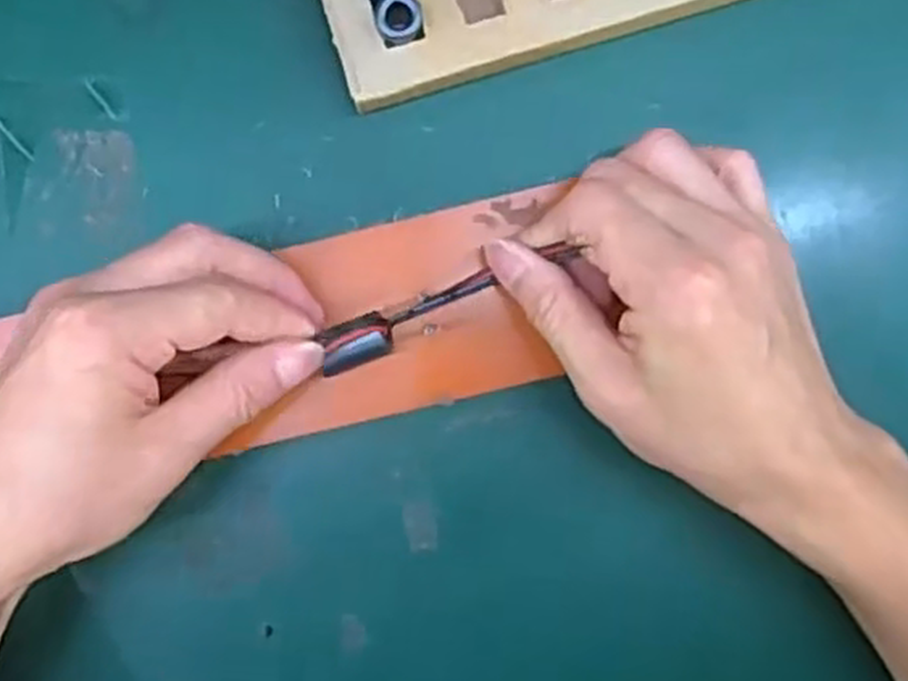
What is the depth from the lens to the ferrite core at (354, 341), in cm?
37.0
